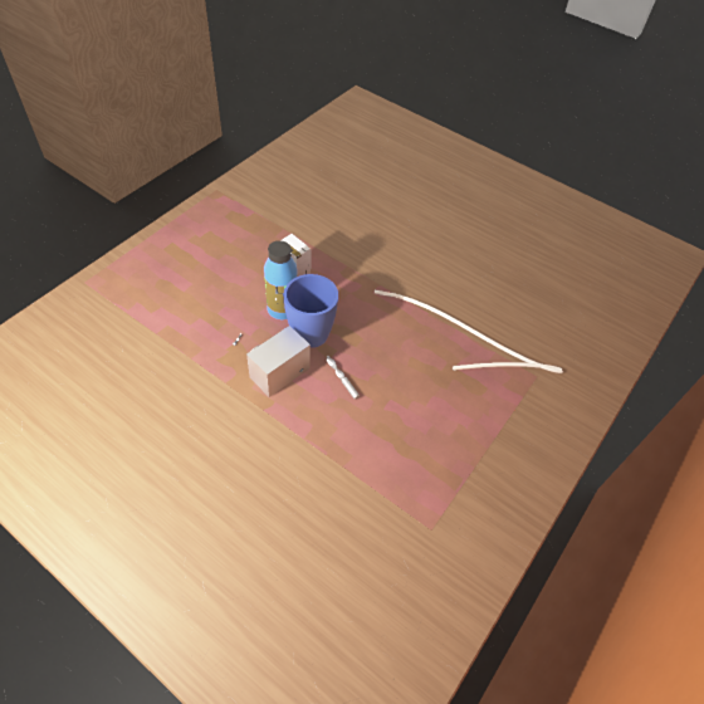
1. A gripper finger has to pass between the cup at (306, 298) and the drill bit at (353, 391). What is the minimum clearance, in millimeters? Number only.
23
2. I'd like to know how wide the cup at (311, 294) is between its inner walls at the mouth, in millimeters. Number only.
64
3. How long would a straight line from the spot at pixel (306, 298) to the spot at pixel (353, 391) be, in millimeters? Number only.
149
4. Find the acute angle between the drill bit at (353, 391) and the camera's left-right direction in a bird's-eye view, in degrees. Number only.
58
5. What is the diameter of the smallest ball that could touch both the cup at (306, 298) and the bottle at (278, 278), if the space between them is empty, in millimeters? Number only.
5
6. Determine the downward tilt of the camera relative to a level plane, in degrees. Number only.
54
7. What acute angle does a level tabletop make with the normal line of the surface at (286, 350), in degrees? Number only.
89
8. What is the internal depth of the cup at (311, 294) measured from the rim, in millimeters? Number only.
80
